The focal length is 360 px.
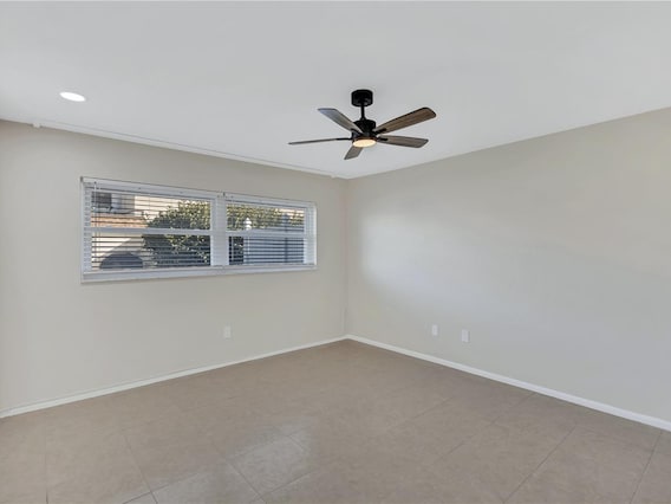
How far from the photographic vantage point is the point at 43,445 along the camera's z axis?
2499 mm

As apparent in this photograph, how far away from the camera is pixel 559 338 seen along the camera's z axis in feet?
10.7

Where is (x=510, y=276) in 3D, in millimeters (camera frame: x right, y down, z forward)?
(1773, 245, 3613)

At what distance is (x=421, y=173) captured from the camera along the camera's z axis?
4450mm

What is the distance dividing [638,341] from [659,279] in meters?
0.51

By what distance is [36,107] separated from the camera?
2699 mm

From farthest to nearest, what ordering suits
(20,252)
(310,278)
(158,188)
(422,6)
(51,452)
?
(310,278), (158,188), (20,252), (51,452), (422,6)

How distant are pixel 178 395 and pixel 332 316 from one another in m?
2.41

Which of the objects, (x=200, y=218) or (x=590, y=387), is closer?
(x=590, y=387)

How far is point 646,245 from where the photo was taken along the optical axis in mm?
2795

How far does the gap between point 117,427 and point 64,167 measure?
225cm

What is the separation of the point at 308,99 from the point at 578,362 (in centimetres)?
316

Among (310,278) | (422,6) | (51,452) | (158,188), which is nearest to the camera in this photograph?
(422,6)

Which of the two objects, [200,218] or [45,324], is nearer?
[45,324]

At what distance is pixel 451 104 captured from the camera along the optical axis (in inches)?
105

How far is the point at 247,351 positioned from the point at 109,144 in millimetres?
2636

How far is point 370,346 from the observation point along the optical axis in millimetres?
5007

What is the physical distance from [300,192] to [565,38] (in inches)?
136

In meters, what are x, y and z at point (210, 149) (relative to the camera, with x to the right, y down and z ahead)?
(-1.32, -1.09, 3.83)

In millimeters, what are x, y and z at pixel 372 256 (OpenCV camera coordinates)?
(527, 59, 5069)

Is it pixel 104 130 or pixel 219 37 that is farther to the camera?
pixel 104 130

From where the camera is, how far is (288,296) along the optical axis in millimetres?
4753

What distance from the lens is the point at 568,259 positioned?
10.5 ft
